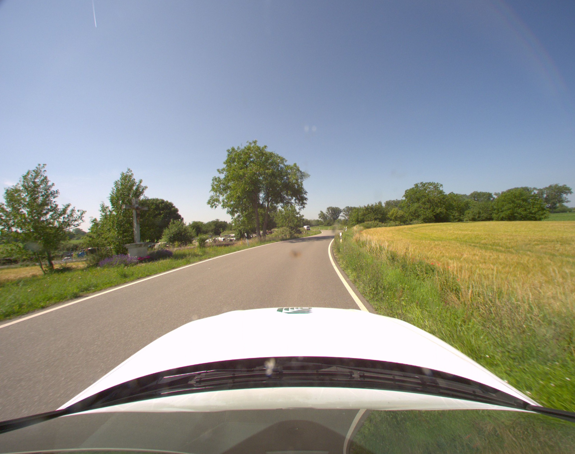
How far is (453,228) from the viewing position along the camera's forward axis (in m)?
36.3

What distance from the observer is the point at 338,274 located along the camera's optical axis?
22.4 ft

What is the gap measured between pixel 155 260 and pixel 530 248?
2311 cm

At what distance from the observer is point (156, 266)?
9.20 meters

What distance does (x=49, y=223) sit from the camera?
11.2 metres

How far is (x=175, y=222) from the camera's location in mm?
40463

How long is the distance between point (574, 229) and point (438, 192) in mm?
40235

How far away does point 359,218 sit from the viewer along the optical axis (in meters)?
59.9

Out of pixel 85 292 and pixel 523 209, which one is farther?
pixel 523 209

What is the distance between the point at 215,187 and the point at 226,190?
2134 millimetres

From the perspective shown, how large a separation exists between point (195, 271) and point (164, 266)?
2.29 m

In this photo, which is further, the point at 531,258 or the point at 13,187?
the point at 13,187

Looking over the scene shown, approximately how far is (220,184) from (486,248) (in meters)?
25.0

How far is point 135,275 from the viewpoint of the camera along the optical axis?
6.44m

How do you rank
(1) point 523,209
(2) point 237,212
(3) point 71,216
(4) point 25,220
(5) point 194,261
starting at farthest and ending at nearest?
1. (1) point 523,209
2. (2) point 237,212
3. (3) point 71,216
4. (4) point 25,220
5. (5) point 194,261

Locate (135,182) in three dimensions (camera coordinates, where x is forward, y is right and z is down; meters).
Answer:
(13.23, -9.59, -2.63)

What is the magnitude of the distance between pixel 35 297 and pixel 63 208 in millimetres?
11954

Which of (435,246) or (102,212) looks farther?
(435,246)

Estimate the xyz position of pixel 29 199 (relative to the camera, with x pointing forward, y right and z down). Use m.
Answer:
(10.55, -12.83, -1.26)

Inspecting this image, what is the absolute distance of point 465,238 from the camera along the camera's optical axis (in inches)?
856

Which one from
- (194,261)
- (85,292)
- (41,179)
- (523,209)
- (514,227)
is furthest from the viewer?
(523,209)

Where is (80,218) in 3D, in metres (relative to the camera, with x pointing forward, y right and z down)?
(12.99, -12.76, -0.42)

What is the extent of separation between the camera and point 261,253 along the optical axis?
41.2 feet
